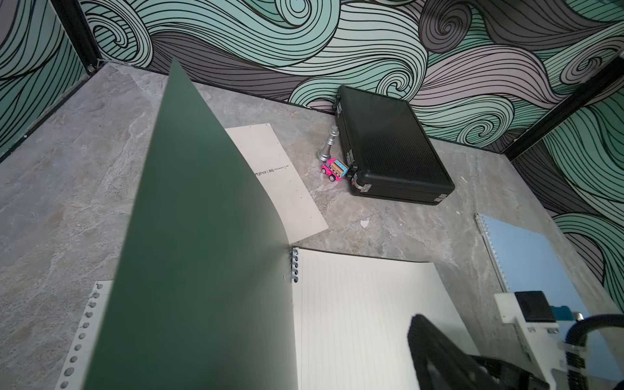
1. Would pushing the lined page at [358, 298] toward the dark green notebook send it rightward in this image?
no
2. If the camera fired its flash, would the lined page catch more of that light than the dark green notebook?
no
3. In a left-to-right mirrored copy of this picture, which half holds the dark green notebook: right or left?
right
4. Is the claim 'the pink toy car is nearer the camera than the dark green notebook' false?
yes
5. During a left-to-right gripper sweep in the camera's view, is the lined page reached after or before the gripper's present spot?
after
